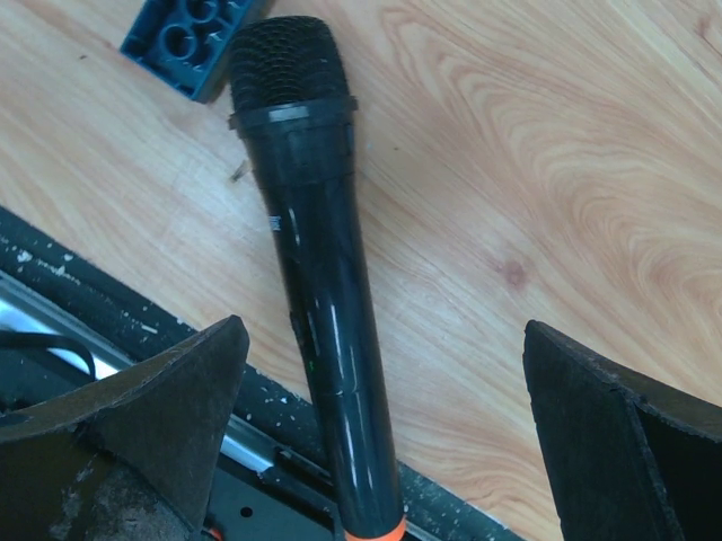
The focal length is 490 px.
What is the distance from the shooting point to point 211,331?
12.9 centimetres

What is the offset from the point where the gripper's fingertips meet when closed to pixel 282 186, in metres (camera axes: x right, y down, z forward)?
(-0.035, -0.050, 0.036)

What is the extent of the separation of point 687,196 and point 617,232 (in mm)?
39

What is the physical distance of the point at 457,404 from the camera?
0.255 meters

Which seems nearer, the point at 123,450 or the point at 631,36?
the point at 123,450

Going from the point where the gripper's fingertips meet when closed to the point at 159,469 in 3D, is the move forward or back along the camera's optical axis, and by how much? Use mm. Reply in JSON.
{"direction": "back", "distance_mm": 53}

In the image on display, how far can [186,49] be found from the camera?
0.200 m

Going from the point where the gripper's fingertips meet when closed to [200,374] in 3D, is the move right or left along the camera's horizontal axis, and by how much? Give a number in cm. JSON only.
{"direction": "left", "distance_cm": 4.4}

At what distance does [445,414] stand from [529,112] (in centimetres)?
15.7

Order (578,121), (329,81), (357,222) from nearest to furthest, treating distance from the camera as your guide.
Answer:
1. (329,81)
2. (357,222)
3. (578,121)

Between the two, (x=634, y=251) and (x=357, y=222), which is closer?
(x=357, y=222)

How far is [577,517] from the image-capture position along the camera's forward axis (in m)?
0.106

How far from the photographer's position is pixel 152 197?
0.224 meters

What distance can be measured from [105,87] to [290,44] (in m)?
0.093

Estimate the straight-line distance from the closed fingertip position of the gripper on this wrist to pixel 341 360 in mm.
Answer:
64

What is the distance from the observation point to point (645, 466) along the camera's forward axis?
7.8 centimetres

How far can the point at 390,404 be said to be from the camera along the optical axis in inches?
9.99

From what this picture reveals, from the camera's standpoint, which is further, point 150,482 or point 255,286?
point 255,286

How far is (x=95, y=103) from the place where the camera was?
0.214 meters

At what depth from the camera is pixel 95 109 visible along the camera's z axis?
21.5 centimetres

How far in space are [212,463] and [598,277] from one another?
0.201m

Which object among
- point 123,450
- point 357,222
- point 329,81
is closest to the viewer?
point 123,450

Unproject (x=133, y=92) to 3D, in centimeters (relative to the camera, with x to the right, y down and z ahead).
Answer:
(-9.7, -7.6, 21.4)

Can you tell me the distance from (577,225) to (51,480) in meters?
0.230

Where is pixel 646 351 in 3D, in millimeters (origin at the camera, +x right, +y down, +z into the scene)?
(154, 43, 253)

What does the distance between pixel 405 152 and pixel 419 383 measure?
0.117 metres

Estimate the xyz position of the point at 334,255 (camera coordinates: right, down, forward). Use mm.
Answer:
(-10, -6, 197)
